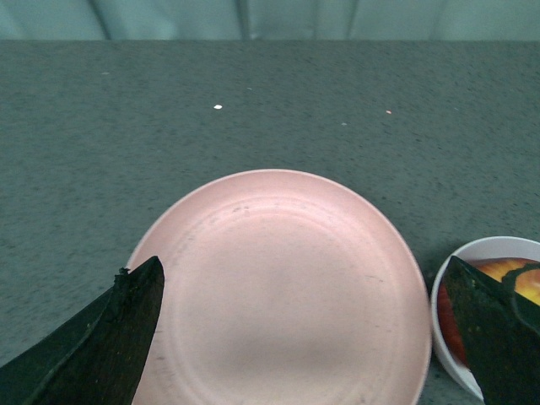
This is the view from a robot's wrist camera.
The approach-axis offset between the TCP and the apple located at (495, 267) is 8.4 centimetres.
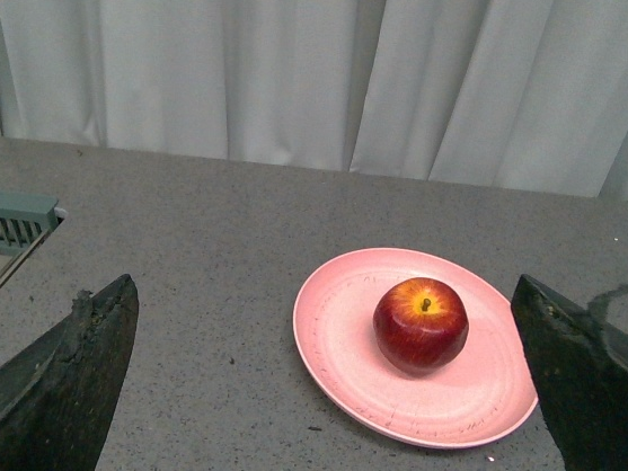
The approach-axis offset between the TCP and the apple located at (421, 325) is 19.6 centimetres.
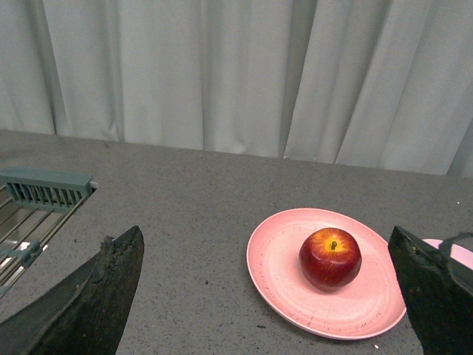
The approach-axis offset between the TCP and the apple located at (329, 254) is 20.1 centimetres.
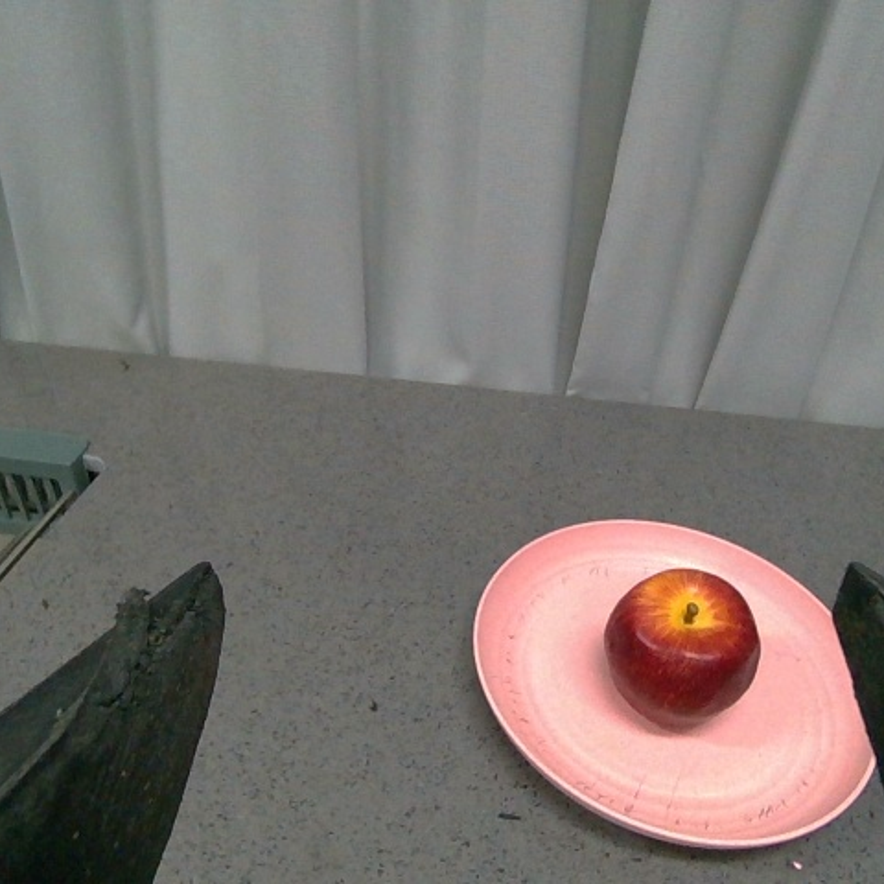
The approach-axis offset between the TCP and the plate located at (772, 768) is 17.4 centimetres.
